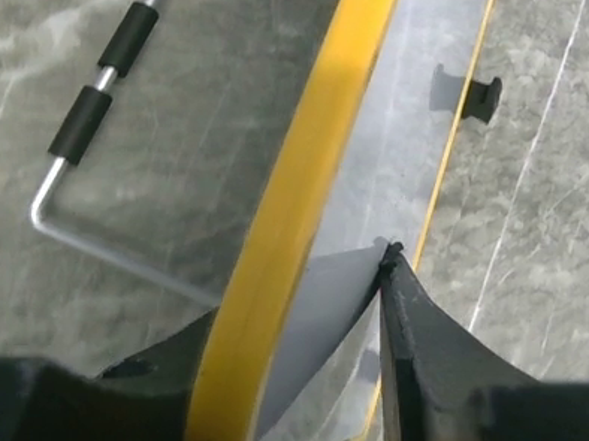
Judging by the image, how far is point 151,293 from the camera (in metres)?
0.236

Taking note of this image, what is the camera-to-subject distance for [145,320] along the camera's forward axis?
0.236m

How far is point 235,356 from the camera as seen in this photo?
0.210 ft

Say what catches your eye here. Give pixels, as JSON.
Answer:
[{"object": "grey wire stand", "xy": [75, 124]}]

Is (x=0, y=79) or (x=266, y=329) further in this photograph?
(x=0, y=79)

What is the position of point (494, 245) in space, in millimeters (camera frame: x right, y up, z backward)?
(119, -15, -341)

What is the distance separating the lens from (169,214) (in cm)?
23.7

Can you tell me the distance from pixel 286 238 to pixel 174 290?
7.21 inches

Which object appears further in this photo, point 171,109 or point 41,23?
point 171,109

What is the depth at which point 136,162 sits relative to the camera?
0.228m

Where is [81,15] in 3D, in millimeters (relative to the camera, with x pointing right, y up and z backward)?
(-75, 73, -213)

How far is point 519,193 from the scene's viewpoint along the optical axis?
1.147ft

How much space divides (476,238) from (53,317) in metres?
0.223

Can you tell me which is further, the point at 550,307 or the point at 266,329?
the point at 550,307

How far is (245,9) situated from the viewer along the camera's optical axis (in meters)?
0.245

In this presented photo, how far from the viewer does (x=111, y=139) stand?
0.731ft

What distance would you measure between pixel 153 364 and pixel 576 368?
39.5 cm

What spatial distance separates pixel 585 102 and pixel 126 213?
313mm
